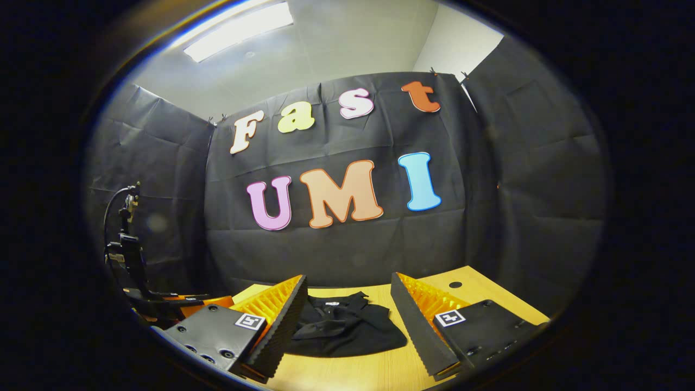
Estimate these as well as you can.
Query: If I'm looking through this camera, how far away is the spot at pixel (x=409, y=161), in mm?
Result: 825 millimeters
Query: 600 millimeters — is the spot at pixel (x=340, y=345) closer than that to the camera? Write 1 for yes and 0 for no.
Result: 1
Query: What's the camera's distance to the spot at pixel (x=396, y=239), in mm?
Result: 820 millimeters
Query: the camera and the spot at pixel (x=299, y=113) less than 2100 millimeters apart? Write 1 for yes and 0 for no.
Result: 1
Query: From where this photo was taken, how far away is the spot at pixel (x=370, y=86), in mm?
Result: 843 millimeters
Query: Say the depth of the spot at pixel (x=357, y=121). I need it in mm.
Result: 847 millimeters
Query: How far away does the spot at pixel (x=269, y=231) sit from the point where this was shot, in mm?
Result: 891 millimeters
